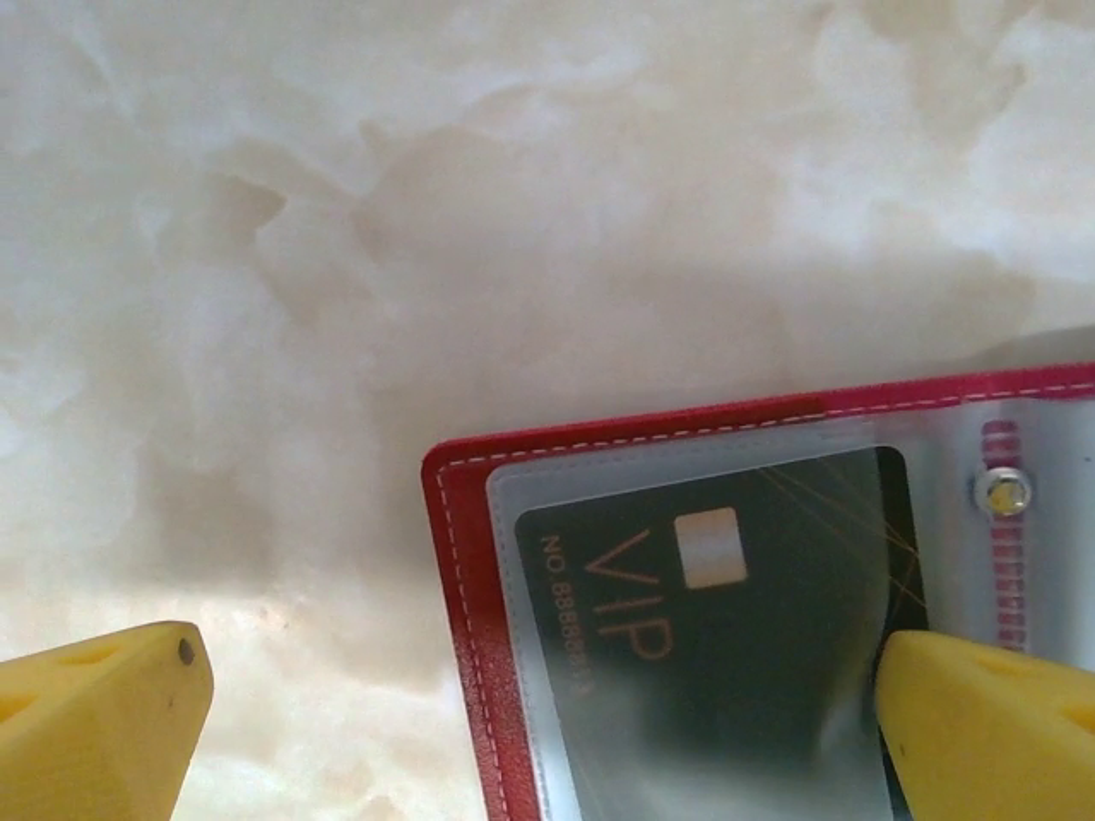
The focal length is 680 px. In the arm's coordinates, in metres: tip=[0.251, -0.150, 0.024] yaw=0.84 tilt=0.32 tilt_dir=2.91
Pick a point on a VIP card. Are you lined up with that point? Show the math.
VIP card: at (719, 616)
Where the gripper would land: (547, 641)
Gap right in the image ≈ 0.024 m
Gap up in the image ≈ 0.006 m
Image right, in the arm's axes = (cos(yaw), sin(yaw)) = (cos(0.84), sin(0.84)) = (0.667, 0.745)
Image up, in the arm's axes = (-sin(yaw), cos(yaw)) = (-0.745, 0.667)
Move = gap right × image right + gap up × image up = 0.024 × (0.667, 0.745) + 0.006 × (-0.745, 0.667) = (0.012, 0.022) m
Target = tip + move = (0.251, -0.150) + (0.012, 0.022) = (0.263, -0.128) m
Length of the move = √(0.012² + 0.022²) = 0.025 m
Lined up (within 0.02 m)? 0.025 ≥ 0.02, so no
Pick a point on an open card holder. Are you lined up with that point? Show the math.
Open card holder: at (476, 652)
Where the gripper would land: (547, 641)
Gap right in the image ≈ -0.012 m
Gap up in the image ≈ -0.004 m
Image right, in the arm's axes = (cos(yaw), sin(yaw)) = (cos(0.84), sin(0.84)) = (0.667, 0.745)
Image up, in the arm's axes = (-sin(yaw), cos(yaw)) = (-0.745, 0.667)
Move = gap right × image right + gap up × image up = -0.012 × (0.667, 0.745) + (-0.004) × (-0.745, 0.667) = (-0.005, -0.012) m
Target = tip + move = (0.251, -0.150) + (-0.005, -0.012) = (0.246, -0.162) m
Length of the move = √((-0.005)² + (-0.012)²) = 0.013 m
Lined up (within 0.02 m)? 0.013 < 0.02, so yes
